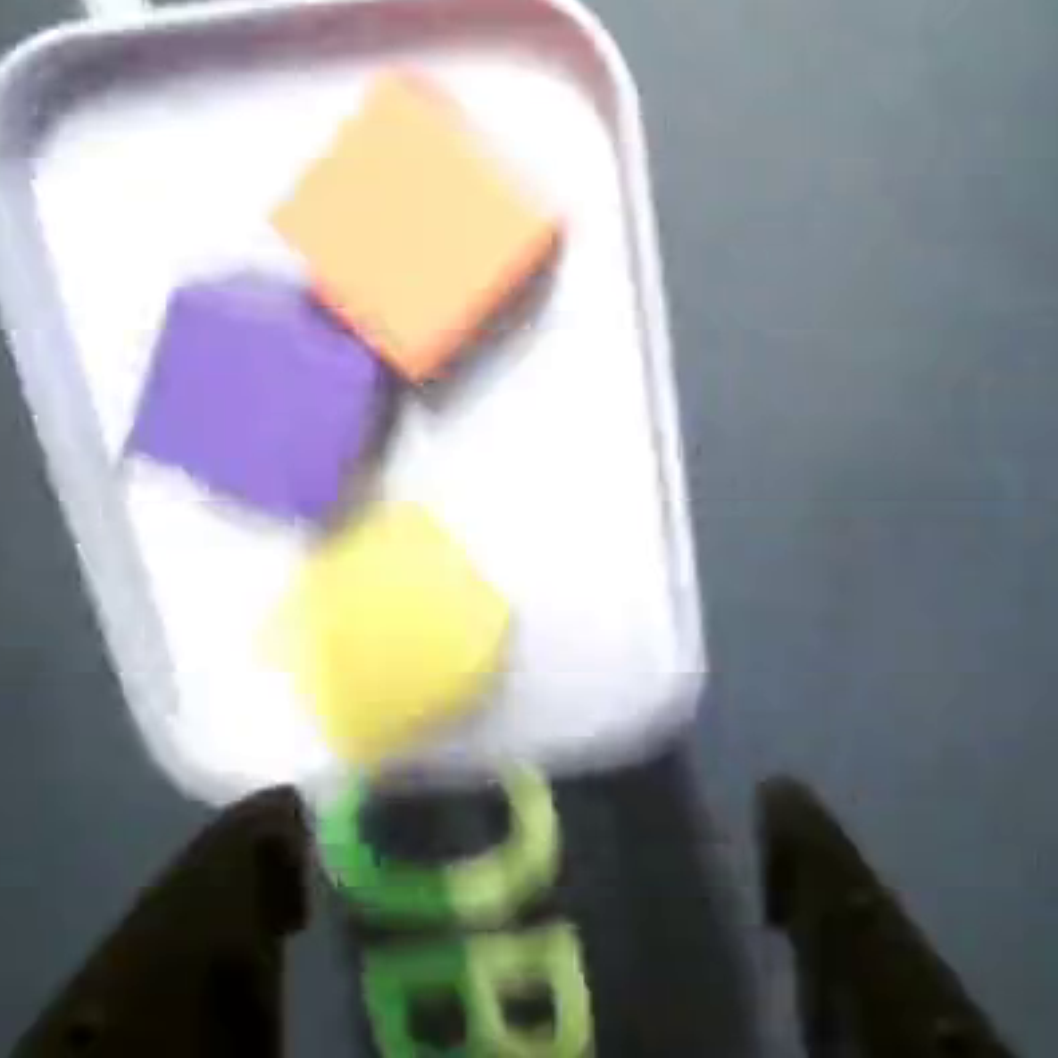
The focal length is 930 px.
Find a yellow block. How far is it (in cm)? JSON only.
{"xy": [389, 617], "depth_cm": 13.8}
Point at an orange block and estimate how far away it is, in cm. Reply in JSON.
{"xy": [413, 229], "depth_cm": 11.6}
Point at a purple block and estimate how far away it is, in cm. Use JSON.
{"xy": [266, 395], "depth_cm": 12.1}
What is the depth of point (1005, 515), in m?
0.143
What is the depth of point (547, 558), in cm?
14.8
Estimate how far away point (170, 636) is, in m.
0.150
